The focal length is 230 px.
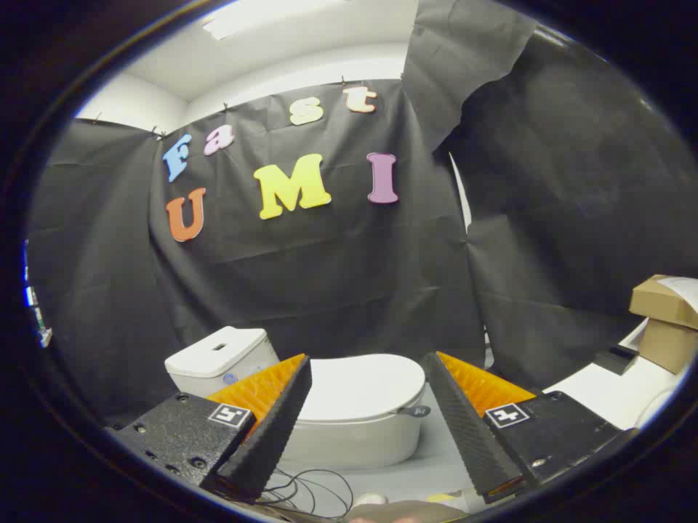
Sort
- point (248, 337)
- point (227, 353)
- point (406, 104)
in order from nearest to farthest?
point (227, 353) → point (248, 337) → point (406, 104)

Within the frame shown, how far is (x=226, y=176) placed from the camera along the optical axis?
3.715ft

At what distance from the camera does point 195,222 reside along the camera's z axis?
1.153 meters

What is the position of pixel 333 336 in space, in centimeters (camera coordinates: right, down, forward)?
(-9.2, 47.0, 122.1)

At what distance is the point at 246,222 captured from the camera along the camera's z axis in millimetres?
1168

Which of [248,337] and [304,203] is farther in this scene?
[304,203]

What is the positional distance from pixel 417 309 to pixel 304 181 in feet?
3.153

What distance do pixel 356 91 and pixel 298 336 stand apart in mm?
1697

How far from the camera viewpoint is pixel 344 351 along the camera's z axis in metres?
1.231

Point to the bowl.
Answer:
(351, 442)

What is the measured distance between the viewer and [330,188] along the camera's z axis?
1.143 meters

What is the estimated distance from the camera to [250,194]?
1139 millimetres

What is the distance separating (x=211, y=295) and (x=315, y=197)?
0.876 meters

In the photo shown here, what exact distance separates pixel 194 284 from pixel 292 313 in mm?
655

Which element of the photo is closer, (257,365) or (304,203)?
(257,365)

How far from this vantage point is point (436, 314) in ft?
3.719

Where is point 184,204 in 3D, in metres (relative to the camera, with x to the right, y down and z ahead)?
(-1.034, -0.402, 1.136)

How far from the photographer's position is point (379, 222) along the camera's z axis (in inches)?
46.22
